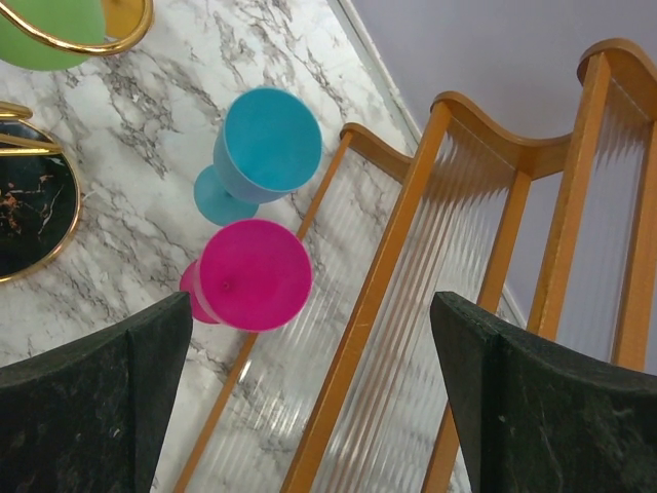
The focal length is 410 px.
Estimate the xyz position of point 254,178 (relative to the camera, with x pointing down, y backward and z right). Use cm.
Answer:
(-7.0, -40.3, -7.6)

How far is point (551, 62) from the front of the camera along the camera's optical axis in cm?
43.5

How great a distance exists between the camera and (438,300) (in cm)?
14.2

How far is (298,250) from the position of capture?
1.033 ft

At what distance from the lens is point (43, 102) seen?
1.279 ft

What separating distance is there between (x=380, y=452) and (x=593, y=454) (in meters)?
0.49

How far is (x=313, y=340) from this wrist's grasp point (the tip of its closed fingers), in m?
0.34

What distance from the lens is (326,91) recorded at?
0.54 metres

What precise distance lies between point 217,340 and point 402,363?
24.3 centimetres

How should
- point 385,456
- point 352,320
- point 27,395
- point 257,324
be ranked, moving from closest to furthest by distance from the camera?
point 27,395 → point 257,324 → point 352,320 → point 385,456

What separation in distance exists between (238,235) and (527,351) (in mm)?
257

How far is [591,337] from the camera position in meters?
0.28

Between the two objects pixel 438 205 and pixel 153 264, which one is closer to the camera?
pixel 153 264

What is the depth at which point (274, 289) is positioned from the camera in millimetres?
357

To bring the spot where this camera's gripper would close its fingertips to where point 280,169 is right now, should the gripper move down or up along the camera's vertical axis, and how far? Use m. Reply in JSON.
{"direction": "up", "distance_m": 0.090}

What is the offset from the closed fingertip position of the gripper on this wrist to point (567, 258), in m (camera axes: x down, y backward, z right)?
(-0.012, -0.101, 0.154)

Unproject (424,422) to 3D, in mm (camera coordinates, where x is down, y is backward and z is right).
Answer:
(230, -531, 124)

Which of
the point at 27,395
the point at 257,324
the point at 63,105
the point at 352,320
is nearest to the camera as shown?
the point at 27,395

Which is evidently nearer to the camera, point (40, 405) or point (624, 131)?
point (40, 405)

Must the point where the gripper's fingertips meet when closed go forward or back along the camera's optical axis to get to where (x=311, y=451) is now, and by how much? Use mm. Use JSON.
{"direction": "forward", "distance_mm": 148}

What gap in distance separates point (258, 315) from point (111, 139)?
0.25m

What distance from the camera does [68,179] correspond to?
1.220 ft

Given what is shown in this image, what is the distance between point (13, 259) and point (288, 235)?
24.5cm

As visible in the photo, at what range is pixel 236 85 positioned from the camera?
19.03 inches

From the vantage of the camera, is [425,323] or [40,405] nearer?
[40,405]

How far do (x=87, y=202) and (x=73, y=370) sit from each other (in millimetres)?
373

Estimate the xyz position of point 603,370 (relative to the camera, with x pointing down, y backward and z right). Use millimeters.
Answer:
(23, -76, 52)
